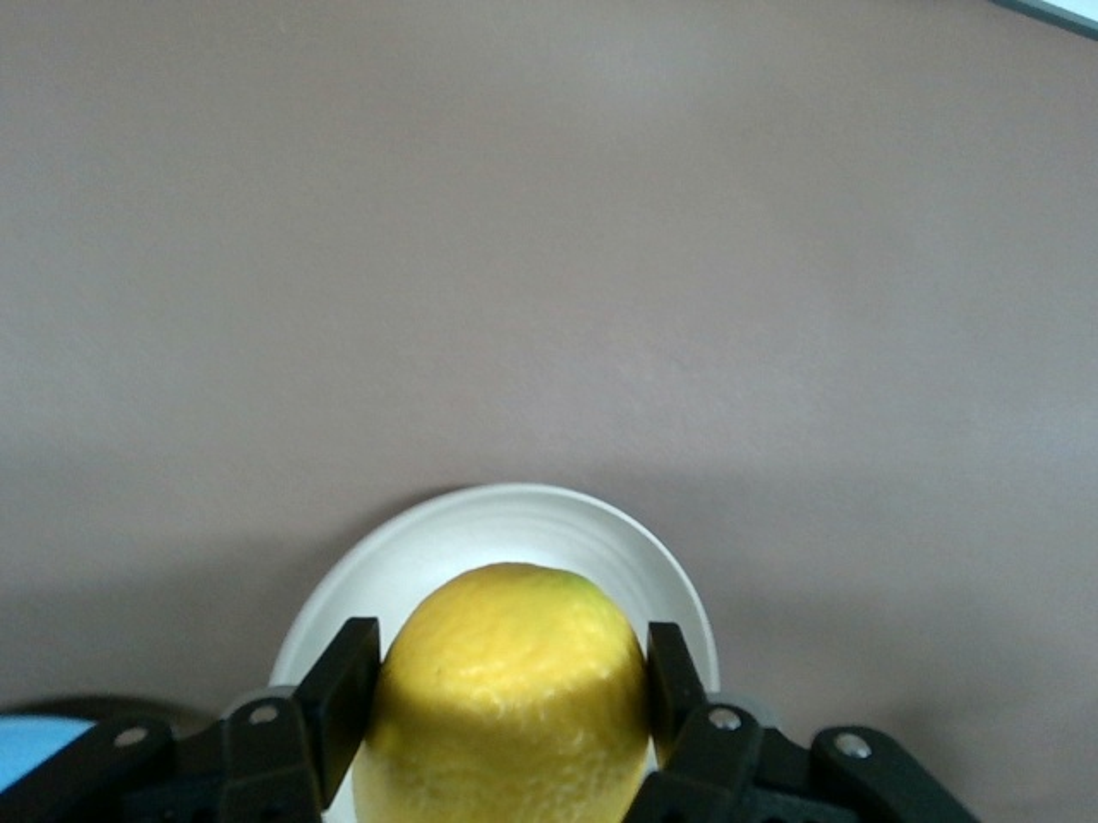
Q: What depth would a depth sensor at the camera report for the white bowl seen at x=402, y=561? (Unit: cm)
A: 28.1 centimetres
